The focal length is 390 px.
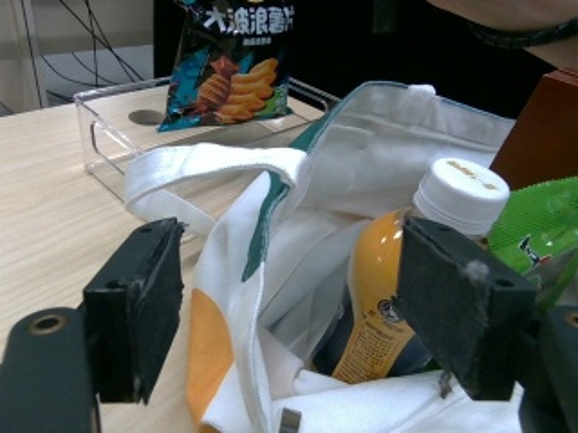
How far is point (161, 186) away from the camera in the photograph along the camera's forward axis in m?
0.19

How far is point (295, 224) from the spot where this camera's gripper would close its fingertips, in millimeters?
238

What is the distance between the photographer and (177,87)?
1.264 feet

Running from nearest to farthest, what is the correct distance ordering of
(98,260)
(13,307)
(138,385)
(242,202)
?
(138,385) → (242,202) → (13,307) → (98,260)

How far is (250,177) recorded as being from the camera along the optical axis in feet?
1.43

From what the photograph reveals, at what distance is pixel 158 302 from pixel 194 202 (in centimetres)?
31.0

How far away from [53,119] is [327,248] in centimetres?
36.9

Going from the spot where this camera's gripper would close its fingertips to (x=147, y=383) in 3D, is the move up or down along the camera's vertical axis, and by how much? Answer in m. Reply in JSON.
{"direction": "down", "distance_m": 0.024}

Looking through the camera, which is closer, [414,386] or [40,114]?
[414,386]

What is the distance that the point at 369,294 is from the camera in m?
0.17

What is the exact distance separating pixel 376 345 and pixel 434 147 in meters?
0.21

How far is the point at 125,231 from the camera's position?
330 millimetres

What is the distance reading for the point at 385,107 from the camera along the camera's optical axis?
289 millimetres

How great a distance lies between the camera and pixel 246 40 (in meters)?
0.38

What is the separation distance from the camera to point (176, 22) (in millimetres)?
1386

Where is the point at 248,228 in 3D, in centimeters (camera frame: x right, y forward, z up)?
(-2.2, 20.9, -0.6)

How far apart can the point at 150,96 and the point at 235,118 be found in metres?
0.20

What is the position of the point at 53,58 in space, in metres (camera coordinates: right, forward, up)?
(-1.213, 1.923, 0.815)

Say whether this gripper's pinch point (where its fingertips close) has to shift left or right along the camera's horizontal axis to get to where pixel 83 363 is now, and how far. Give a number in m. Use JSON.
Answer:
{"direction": "left", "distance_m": 0.030}

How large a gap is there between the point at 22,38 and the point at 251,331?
5.565 feet

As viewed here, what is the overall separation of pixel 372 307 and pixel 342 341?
0.04m

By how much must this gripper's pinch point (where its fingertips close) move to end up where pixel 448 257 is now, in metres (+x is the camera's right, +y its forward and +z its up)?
(0.032, -0.030, -0.001)

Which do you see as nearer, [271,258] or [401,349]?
[401,349]

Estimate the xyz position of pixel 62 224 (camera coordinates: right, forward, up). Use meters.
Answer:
(-0.194, 0.320, -0.007)

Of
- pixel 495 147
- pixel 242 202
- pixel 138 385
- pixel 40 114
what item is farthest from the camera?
pixel 40 114

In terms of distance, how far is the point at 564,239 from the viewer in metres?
0.20

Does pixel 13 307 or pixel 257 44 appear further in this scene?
pixel 257 44
